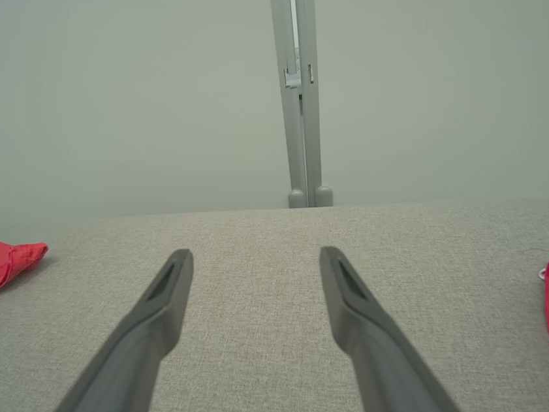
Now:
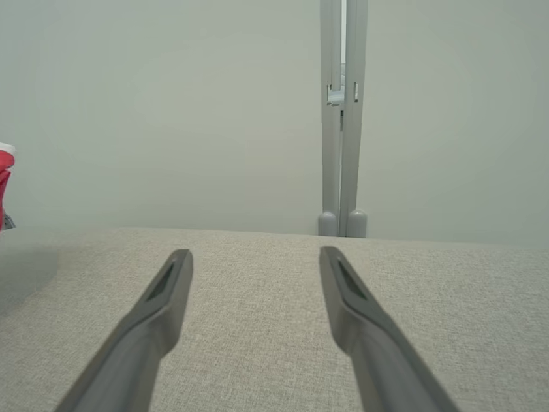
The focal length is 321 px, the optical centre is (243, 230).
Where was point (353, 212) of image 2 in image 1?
[319, 188]
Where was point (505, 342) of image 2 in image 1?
[432, 275]
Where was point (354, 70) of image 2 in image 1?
[307, 54]
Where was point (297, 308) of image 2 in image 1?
[262, 267]
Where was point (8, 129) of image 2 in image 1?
out of view
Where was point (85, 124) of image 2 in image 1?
[55, 124]
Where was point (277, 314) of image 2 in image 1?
[244, 273]
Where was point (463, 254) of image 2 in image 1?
[405, 210]
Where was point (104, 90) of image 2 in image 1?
[71, 89]
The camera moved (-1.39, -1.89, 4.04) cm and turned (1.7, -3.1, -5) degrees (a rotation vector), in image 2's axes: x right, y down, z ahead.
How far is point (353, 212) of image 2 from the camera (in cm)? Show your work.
Match in image 1: (319, 188)
Lens distortion: small
Corrected for the turn = (319, 188) rotated by (-1.7, 3.1, 5) degrees = (340, 205)
Disparity in x = 340 - 353 = -13 px
Pixels from centre = 340 - 243 = 97 px
Depth = (focal length × move right - pixels from centre × move ahead) / disparity = (321 × (-1.39) - 97 × 4.04) / (-13) = (-446.19 - 391.88) / (-13) = -838.07 / (-13) = 64.5 cm
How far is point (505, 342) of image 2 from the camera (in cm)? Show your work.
Match in image 1: (432, 275)
Lens distortion: too large to triangulate
Estimated depth ≈ 22.3 cm
